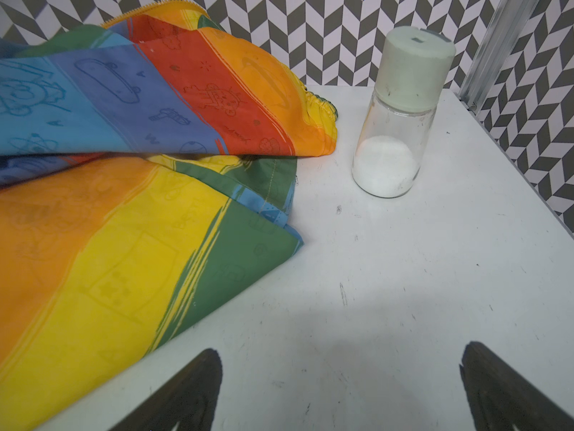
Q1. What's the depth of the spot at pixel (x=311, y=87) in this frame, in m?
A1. ~0.391 metres.

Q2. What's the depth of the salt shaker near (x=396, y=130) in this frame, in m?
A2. ~0.179 metres.

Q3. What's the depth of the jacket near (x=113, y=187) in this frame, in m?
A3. ~0.195 metres.

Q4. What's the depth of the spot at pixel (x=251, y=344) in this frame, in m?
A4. ~0.155 metres.

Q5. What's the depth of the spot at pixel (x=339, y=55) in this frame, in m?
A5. ~0.364 metres.

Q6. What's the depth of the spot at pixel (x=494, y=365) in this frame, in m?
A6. ~0.064 metres.

